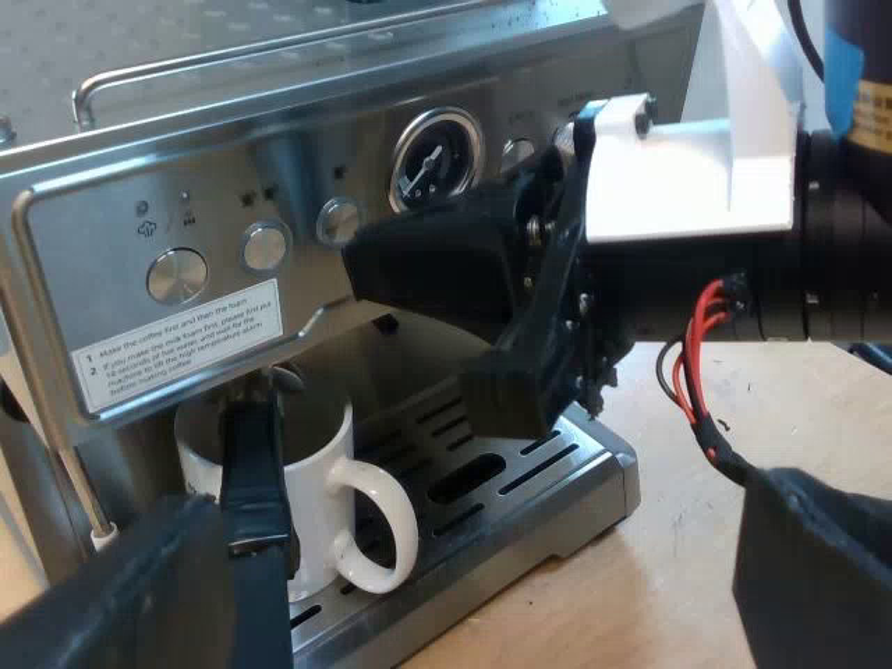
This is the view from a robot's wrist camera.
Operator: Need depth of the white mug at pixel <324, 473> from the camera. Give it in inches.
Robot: Roughly 15.0 inches from the viewpoint.
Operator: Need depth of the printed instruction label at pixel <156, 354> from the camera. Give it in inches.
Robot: Roughly 10.7 inches from the viewpoint.
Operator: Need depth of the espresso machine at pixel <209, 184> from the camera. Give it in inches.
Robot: Roughly 10.0 inches from the viewpoint.
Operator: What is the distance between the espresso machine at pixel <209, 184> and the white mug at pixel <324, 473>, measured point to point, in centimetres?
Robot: 16.5 centimetres or so.
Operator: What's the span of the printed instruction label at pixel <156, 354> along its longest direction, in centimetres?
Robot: 6.8 centimetres end to end.
